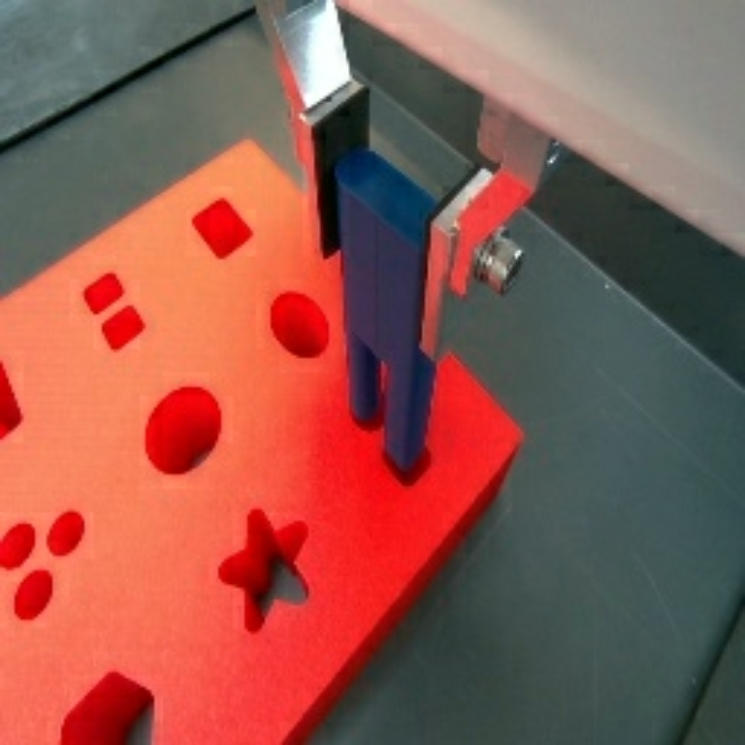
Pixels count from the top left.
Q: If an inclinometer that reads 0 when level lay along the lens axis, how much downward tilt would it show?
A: Around 56°.
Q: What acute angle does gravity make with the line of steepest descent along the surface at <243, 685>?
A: Around 89°.
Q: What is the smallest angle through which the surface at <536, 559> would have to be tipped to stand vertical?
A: Around 90°.
